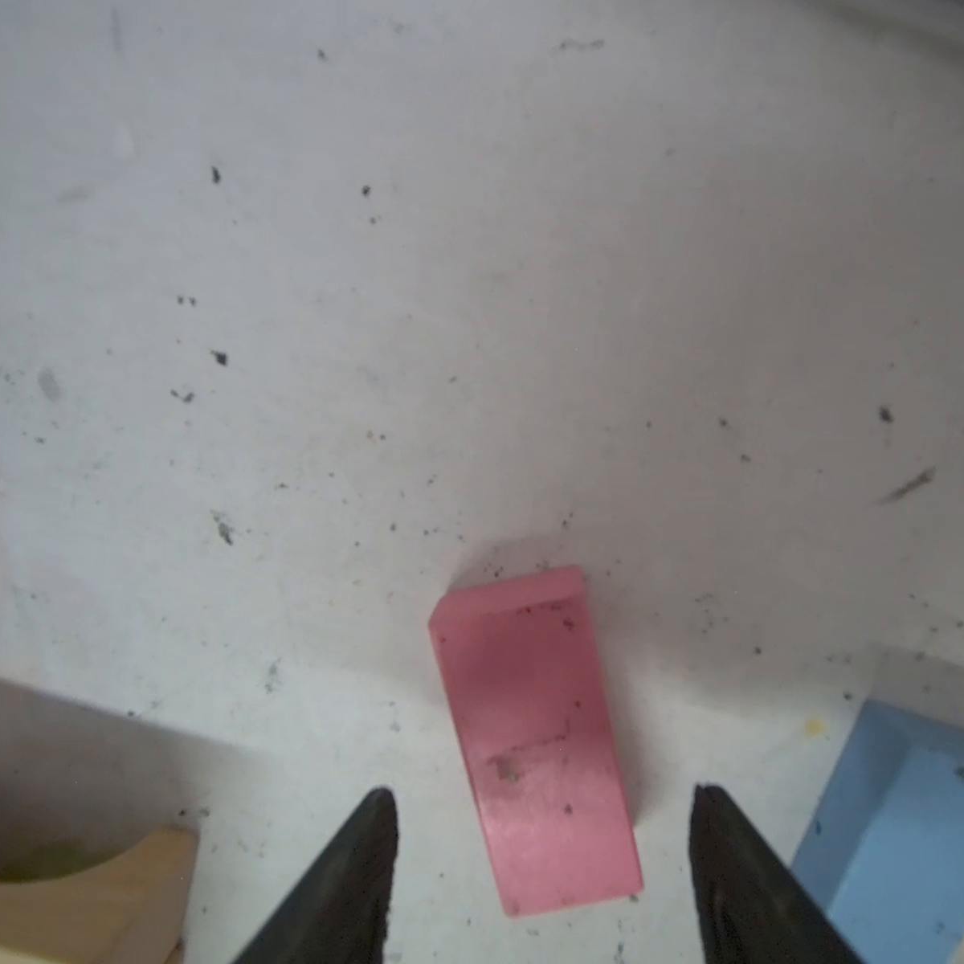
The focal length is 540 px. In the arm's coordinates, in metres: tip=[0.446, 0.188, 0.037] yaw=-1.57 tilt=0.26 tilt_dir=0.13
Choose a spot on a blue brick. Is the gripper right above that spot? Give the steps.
Blue brick: pixel (926, 805)
Spot straight below the gripper: (540, 789)
Offset right in the image ≈ 0.074 m
Offset up in the image ≈ -0.004 m
Image right, in the arm's axes = (cos(yaw), sin(yaw)) = (cos(-1.57), sin(-1.57)) = (0.001, -1.000)
Image up, in the arm's axes = (-sin(yaw), cos(yaw)) = (1.000, 0.001)
Move = offset right × image right + offset up × image up = 0.074 × (0.001, -1.000) + (-0.004) × (1.000, 0.001) = (-0.004, -0.074) m
Goal = tip + move = (0.446, 0.188) + (-0.004, -0.074) = (0.442, 0.114) m
Distance to move = √((-0.004)² + (-0.074)²) = 0.074 m
Lined up (within 0.02 m)? 0.074 ≥ 0.02, so no
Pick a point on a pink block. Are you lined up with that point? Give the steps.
Pink block: pixel (514, 640)
Spot straight below the gripper: (540, 789)
Offset right in the image ≈ -0.004 m
Offset up in the image ≈ 0.028 m
Image right, in the arm's axes = (cos(yaw), sin(yaw)) = (cos(-1.57), sin(-1.57)) = (0.001, -1.000)
Image up, in the arm's axes = (-sin(yaw), cos(yaw)) = (1.000, 0.001)
Move = offset right × image right + offset up × image up = -0.004 × (0.001, -1.000) + 0.028 × (1.000, 0.001) = (0.028, 0.004) m
Goal = tip + move = (0.446, 0.188) + (0.028, 0.004) = (0.474, 0.192) m
Distance to move = √(0.028² + 0.004²) = 0.028 m
Lined up (within 0.02 m)? 0.028 ≥ 0.02, so no
